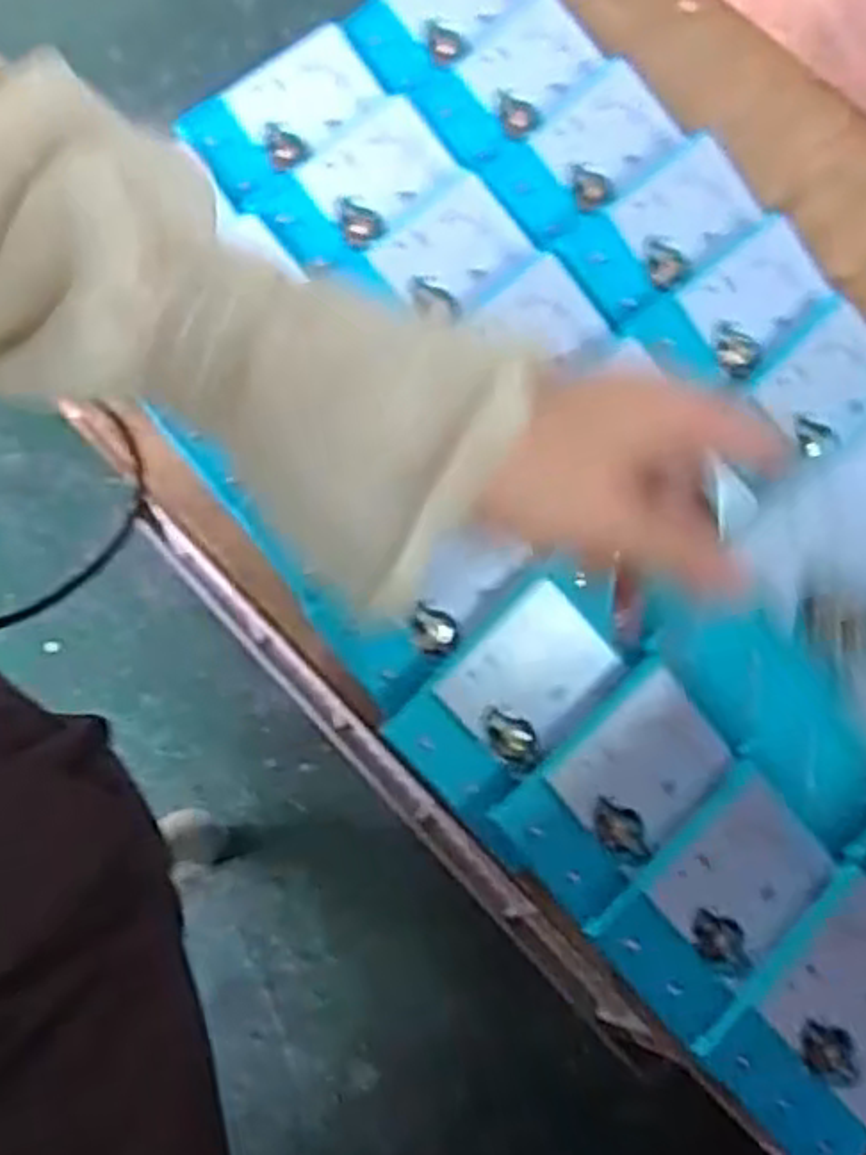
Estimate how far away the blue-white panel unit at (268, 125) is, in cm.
64.6
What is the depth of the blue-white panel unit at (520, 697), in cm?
54.1
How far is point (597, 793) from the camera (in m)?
0.529
